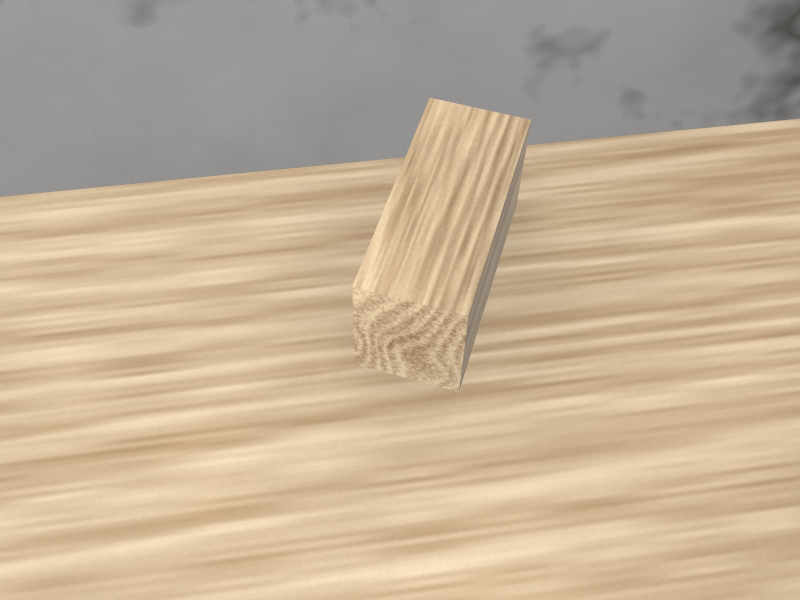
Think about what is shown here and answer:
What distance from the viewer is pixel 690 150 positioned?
0.867 feet

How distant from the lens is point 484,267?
0.205m

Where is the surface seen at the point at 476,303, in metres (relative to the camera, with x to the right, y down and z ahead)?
(0.016, 0.001, 0.208)

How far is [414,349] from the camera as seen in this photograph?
0.694 feet

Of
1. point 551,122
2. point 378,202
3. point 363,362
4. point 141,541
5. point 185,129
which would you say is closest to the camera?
point 141,541

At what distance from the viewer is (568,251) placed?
243 millimetres

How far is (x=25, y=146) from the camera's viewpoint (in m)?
0.307

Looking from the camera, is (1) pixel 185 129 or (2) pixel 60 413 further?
(1) pixel 185 129

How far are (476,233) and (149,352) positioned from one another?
0.077 m

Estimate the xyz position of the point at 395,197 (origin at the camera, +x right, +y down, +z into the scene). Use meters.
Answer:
(-0.001, -0.022, 0.214)

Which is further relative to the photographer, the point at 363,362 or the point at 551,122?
the point at 551,122

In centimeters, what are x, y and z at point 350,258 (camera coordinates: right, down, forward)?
(-1.2, -1.0, 24.1)

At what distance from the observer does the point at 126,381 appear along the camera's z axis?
0.220m

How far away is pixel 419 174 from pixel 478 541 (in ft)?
0.254

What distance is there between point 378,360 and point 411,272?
0.085 ft

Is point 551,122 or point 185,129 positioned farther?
point 551,122

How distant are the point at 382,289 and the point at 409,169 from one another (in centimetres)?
3.3

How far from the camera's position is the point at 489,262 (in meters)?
0.214

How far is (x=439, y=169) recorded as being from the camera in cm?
21.9

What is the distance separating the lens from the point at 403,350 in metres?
0.213

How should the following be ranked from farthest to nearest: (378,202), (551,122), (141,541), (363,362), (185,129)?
(551,122) → (185,129) → (378,202) → (363,362) → (141,541)
